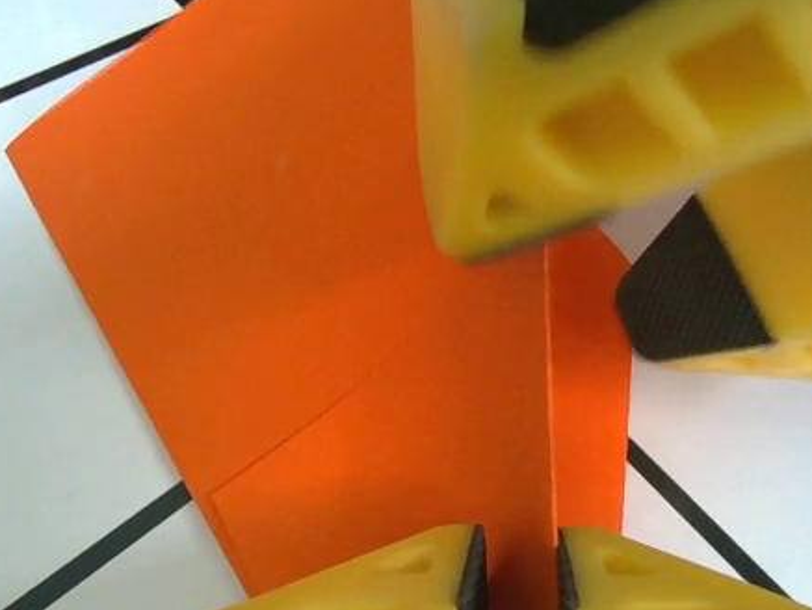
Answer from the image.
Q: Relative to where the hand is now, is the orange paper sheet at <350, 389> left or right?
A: Left.
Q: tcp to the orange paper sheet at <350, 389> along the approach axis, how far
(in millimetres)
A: About 40 millimetres.
